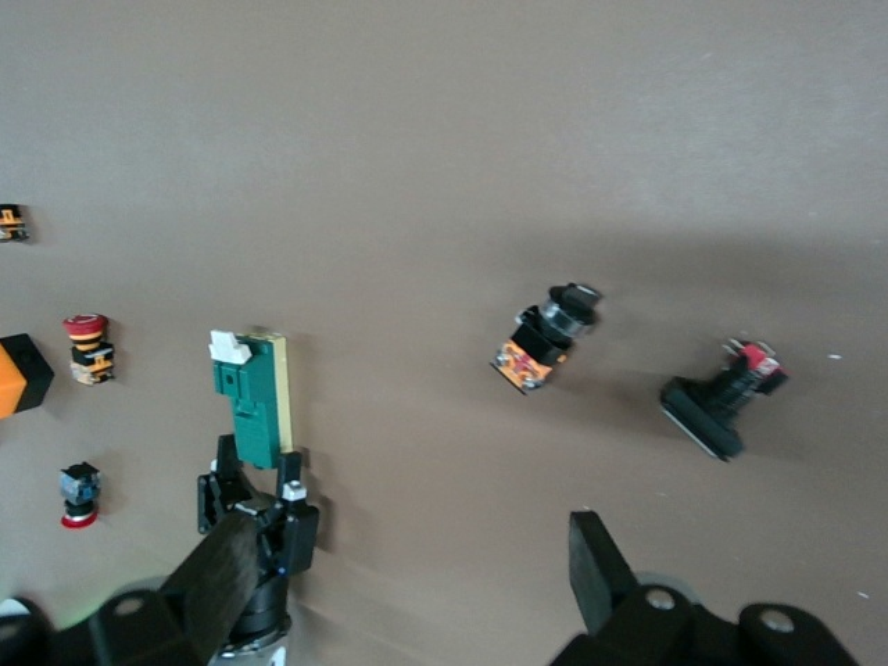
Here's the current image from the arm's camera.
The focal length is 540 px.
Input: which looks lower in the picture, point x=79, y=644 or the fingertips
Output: point x=79, y=644
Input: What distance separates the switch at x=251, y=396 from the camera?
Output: 45.5cm
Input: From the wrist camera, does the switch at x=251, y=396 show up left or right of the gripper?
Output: left
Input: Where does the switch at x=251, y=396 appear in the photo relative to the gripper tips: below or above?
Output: above
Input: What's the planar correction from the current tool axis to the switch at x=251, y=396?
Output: left: 15.3cm; down: 2.6cm
